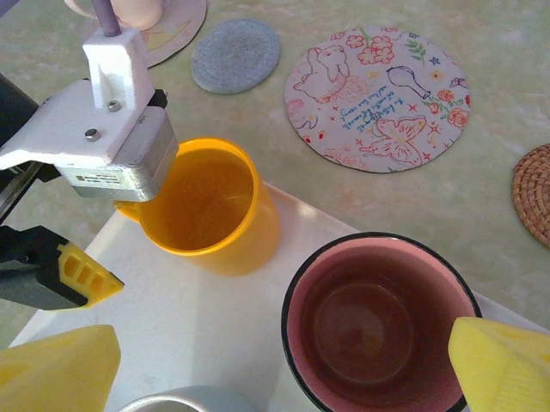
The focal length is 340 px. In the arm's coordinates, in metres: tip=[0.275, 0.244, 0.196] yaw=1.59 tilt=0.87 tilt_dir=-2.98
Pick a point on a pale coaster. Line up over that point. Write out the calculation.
Pale coaster: at (376, 99)
Spot straight below the gripper: (322, 349)
Gap right in the picture ≈ 0.069 m
Gap up in the picture ≈ 0.227 m
Picture right, in the arm's axes = (cos(yaw), sin(yaw)) = (cos(1.59), sin(1.59)) = (-0.019, 1.000)
Picture up, in the arm's axes = (-sin(yaw), cos(yaw)) = (-1.000, -0.019)
Move = gap right × picture right + gap up × picture up = 0.069 × (-0.019, 1.000) + 0.227 × (-1.000, -0.019) = (-0.228, 0.065) m
New position = tip + move = (0.275, 0.244) + (-0.228, 0.065) = (0.047, 0.309) m
Distance to move = √((-0.228)² + 0.065²) = 0.237 m
Already lined up (within 0.02 m)? 0.237 ≥ 0.02, so no
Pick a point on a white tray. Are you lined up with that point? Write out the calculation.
White tray: at (192, 326)
Spot straight below the gripper: (322, 349)
Gap right in the picture ≈ -0.108 m
Gap up in the picture ≈ 0.019 m
Picture right, in the arm's axes = (cos(yaw), sin(yaw)) = (cos(1.59), sin(1.59)) = (-0.019, 1.000)
Picture up, in the arm's axes = (-sin(yaw), cos(yaw)) = (-1.000, -0.019)
Move = gap right × picture right + gap up × picture up = -0.108 × (-0.019, 1.000) + 0.019 × (-1.000, -0.019) = (-0.017, -0.108) m
New position = tip + move = (0.275, 0.244) + (-0.017, -0.108) = (0.258, 0.136) m
Distance to move = √((-0.017)² + (-0.108)²) = 0.109 m
Lined up (within 0.02 m)? 0.109 ≥ 0.02, so no
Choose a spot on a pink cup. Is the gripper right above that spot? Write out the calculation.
Pink cup: at (375, 300)
Spot straight below the gripper: (322, 349)
Gap right in the picture ≈ 0.042 m
Gap up in the picture ≈ 0.033 m
Picture right, in the arm's axes = (cos(yaw), sin(yaw)) = (cos(1.59), sin(1.59)) = (-0.019, 1.000)
Picture up, in the arm's axes = (-sin(yaw), cos(yaw)) = (-1.000, -0.019)
Move = gap right × picture right + gap up × picture up = 0.042 × (-0.019, 1.000) + 0.033 × (-1.000, -0.019) = (-0.034, 0.041) m
New position = tip + move = (0.275, 0.244) + (-0.034, 0.041) = (0.241, 0.285) m
Distance to move = √((-0.034)² + 0.041²) = 0.053 m
Lined up (within 0.02 m)? 0.053 ≥ 0.02, so no
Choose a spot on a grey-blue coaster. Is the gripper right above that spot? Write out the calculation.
Grey-blue coaster: at (237, 56)
Spot straight below the gripper: (322, 349)
Gap right in the picture ≈ -0.074 m
Gap up in the picture ≈ 0.307 m
Picture right, in the arm's axes = (cos(yaw), sin(yaw)) = (cos(1.59), sin(1.59)) = (-0.019, 1.000)
Picture up, in the arm's axes = (-sin(yaw), cos(yaw)) = (-1.000, -0.019)
Move = gap right × picture right + gap up × picture up = -0.074 × (-0.019, 1.000) + 0.307 × (-1.000, -0.019) = (-0.306, -0.080) m
New position = tip + move = (0.275, 0.244) + (-0.306, -0.080) = (-0.031, 0.164) m
Distance to move = √((-0.306)² + (-0.080)²) = 0.316 m
Lined up (within 0.02 m)? 0.316 ≥ 0.02, so no
